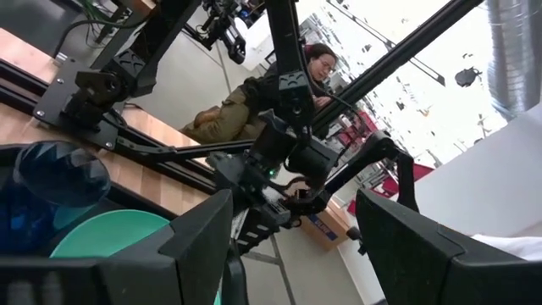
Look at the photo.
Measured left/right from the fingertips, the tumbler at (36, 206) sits 266 mm to the left.
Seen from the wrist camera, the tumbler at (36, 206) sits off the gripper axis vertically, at 97 mm down.
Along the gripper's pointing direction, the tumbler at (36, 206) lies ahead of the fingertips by 159 mm.
